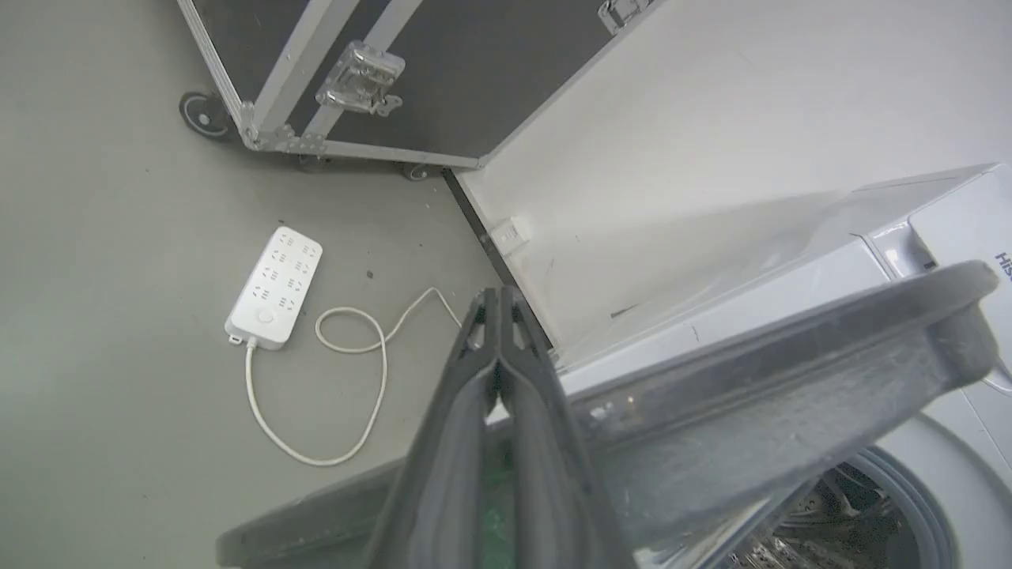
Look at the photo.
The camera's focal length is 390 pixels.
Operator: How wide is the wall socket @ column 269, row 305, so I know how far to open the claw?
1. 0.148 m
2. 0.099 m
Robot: 2
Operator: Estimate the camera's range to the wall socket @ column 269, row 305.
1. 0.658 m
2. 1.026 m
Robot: 1
